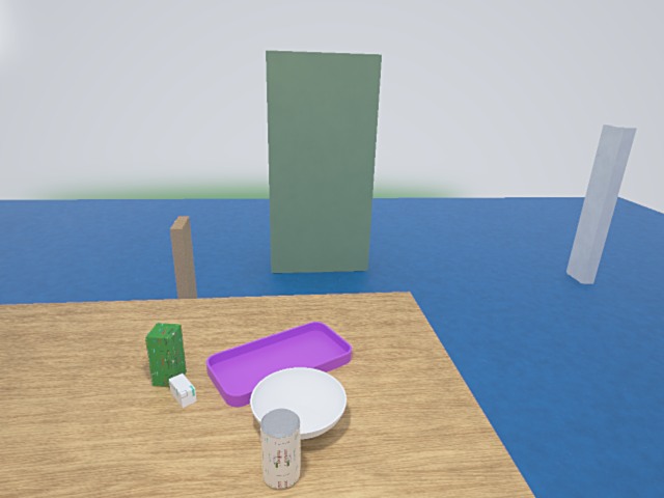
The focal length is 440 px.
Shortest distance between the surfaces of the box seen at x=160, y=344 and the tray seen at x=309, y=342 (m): 0.047
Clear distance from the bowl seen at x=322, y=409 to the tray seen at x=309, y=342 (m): 0.015
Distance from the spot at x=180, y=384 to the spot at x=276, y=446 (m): 0.327
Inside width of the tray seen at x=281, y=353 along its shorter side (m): 0.161
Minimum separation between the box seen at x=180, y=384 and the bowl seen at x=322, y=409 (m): 0.135
